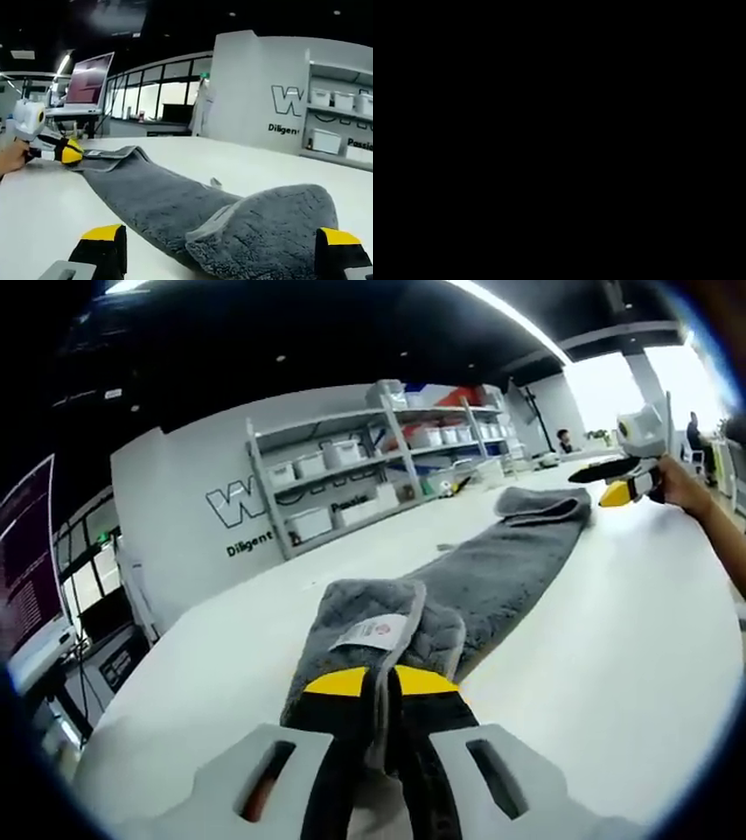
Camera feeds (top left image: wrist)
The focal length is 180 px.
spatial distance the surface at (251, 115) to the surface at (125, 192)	273.4 cm
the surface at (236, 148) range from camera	90.9 cm
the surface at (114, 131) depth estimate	266.1 cm
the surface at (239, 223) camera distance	15.2 cm
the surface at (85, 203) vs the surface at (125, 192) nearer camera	the surface at (85, 203)
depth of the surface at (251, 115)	269.6 cm
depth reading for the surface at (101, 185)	26.1 cm
